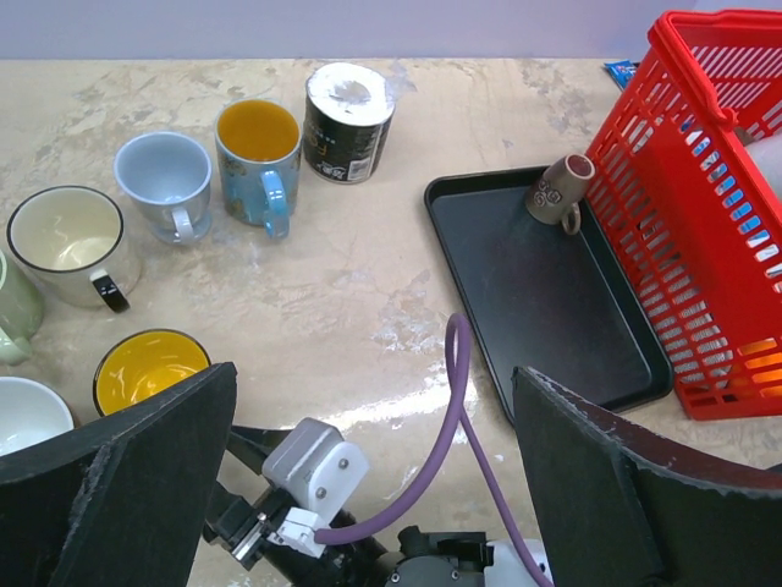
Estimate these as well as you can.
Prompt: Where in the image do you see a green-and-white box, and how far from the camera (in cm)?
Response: This photo doesn't show any green-and-white box.

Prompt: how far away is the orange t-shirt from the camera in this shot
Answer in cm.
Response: This image doesn't seem to have an orange t-shirt in it.

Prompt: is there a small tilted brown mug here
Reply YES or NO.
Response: YES

